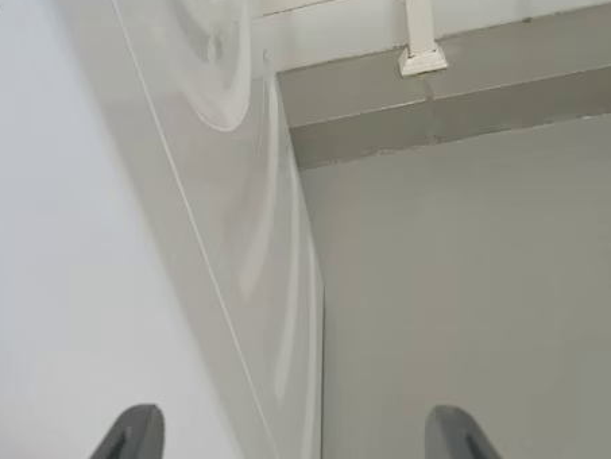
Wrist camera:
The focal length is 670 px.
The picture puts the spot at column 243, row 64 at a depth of 48.6 centimetres.
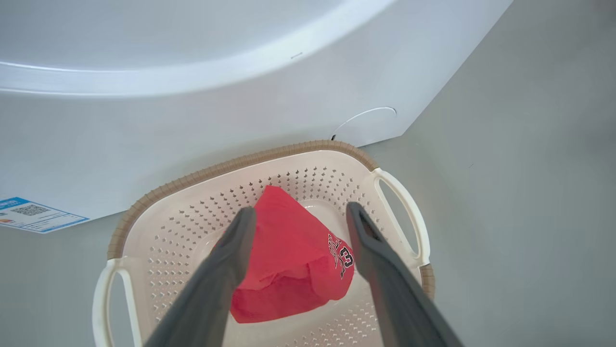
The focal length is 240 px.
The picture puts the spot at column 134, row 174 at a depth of 26.2 centimetres.
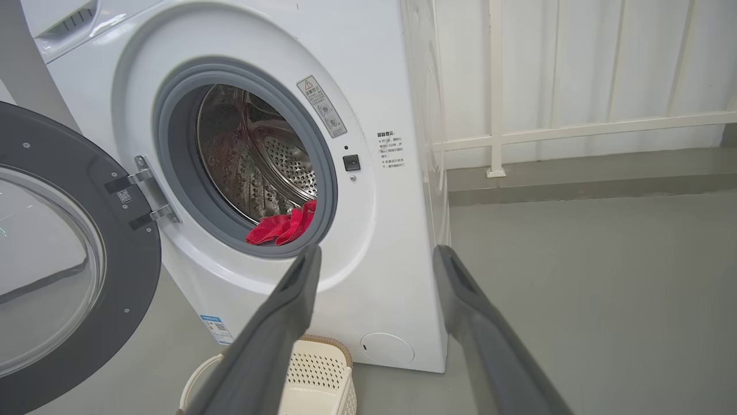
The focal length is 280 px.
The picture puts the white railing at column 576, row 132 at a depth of 96.0 centimetres.
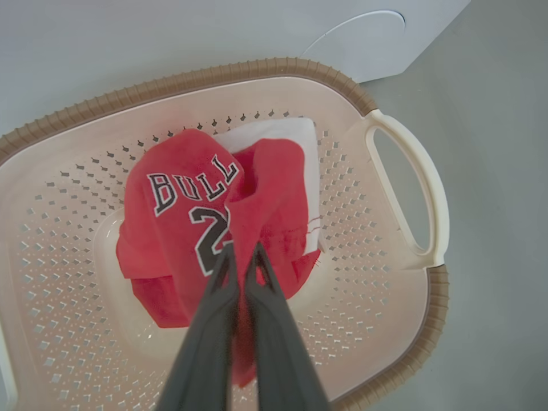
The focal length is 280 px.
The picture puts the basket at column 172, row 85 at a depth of 18.2 centimetres.
